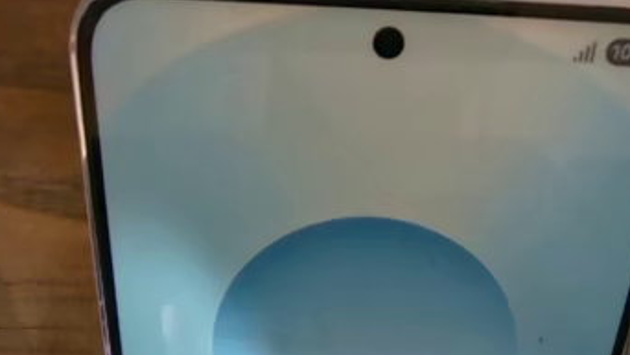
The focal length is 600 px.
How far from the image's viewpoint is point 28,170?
80 mm

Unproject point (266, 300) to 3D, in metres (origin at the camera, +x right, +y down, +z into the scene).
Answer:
(-0.006, 0.016, 0.078)

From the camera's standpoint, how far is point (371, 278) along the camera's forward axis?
76 mm

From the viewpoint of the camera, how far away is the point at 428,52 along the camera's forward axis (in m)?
0.07

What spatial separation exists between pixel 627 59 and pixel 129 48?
56mm

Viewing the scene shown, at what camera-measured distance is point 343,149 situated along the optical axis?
7.1 cm

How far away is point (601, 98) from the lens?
0.226 ft

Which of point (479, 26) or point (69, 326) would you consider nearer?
point (479, 26)

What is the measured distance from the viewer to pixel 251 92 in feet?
0.23

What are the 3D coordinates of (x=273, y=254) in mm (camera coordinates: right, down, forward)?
(-5, 10, 76)

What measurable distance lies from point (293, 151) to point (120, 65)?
0.02 meters

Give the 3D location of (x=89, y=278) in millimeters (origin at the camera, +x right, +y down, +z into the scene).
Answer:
(-32, 14, 85)

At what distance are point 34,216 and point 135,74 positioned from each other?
27 mm

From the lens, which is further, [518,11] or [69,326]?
[69,326]

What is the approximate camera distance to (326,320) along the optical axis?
78 millimetres

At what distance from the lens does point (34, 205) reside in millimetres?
82

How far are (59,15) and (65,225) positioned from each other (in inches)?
1.08

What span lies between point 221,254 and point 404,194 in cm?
2.4

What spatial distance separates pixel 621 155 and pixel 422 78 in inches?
1.03

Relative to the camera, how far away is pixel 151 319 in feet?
0.26
